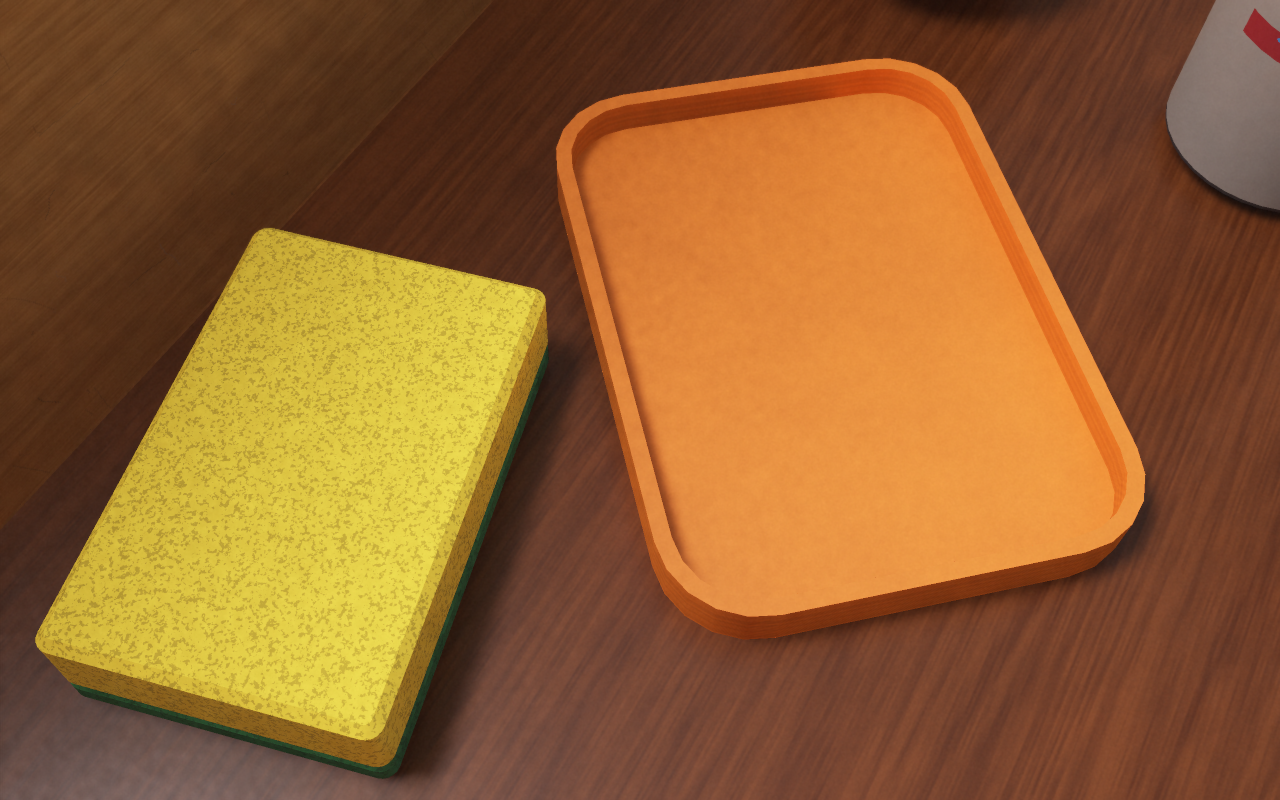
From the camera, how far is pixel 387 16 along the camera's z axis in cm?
45.8

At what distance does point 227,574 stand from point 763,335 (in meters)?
0.13

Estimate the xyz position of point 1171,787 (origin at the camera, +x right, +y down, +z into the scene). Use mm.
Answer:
(100, 73, 255)

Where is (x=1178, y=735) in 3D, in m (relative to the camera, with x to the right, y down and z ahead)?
(0.104, 0.065, 0.260)

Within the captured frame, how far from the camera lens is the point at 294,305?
0.915ft

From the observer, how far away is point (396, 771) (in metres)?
0.25

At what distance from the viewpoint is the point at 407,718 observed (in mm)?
249

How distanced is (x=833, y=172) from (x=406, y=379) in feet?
0.41

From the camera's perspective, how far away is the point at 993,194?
320 millimetres

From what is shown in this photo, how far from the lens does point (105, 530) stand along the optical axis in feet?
0.82

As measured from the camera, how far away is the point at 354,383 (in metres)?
0.27

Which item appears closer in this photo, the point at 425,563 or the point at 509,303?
the point at 425,563

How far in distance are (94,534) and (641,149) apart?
0.16 metres

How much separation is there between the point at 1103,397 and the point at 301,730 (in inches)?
6.94

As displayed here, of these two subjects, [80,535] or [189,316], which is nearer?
[80,535]

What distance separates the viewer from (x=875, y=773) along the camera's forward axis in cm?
25.5

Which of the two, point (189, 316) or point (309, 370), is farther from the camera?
point (189, 316)

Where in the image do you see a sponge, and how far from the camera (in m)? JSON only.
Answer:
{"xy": [307, 503], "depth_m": 0.254}
